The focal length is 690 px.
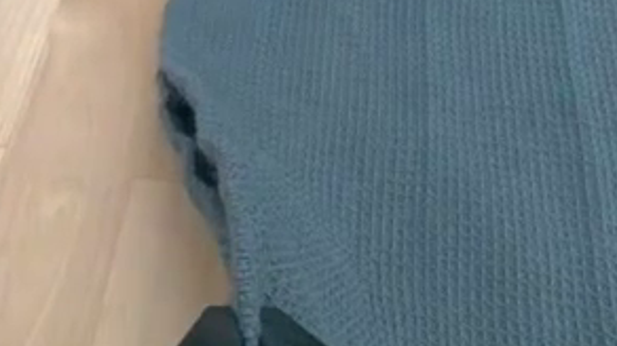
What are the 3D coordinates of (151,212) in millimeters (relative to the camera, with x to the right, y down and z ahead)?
(-52, 13, 221)

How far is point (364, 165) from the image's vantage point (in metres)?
0.225

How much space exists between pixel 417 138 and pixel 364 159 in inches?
0.77

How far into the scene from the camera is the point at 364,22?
0.859ft

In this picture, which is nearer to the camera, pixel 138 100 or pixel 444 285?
pixel 444 285

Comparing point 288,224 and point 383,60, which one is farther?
point 383,60

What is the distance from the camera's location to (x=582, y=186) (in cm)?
22.7

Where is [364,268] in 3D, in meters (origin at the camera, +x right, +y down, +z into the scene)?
(0.015, 0.028, 0.204)

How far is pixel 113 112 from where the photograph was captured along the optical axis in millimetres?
241

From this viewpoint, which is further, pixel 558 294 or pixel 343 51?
pixel 343 51

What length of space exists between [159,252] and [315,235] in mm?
50

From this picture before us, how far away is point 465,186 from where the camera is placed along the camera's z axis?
0.223 metres

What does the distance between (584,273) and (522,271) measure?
17 millimetres

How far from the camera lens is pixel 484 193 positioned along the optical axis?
22.3 cm

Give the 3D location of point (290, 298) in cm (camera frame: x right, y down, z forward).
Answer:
(-0.5, 3.4, 18.6)

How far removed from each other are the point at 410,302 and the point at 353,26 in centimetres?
11.0

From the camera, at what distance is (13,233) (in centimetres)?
21.0

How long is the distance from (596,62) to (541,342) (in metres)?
0.110

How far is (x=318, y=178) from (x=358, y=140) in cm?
2.0

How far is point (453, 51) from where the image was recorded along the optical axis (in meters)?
0.256

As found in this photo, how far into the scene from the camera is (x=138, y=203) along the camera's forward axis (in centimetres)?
22.2
